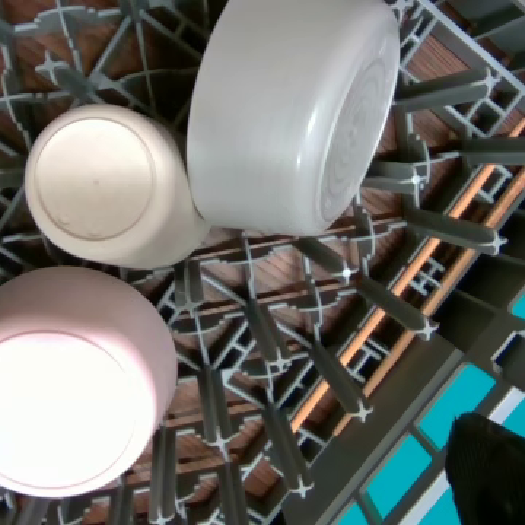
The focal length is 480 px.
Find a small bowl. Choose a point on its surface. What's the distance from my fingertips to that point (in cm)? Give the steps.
Where the fingertips would meet: at (218, 430), depth: about 9.5 cm
Small bowl: at (107, 183), depth: about 17.3 cm
Ahead = object depth - fingertip depth = 17.3 - 9.5 = 7.8 cm
Right of the fingertips: about -4.1 cm
Down from the fingertips: about -6.3 cm
Total distance = sqrt(ahead^2 + right^2 + down^2) = sqrt(7.8^2 + (-4.1)^2 + (-6.3)^2) = 10.8 cm
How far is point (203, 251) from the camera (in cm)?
29.6
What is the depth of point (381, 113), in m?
0.204
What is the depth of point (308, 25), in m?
0.161
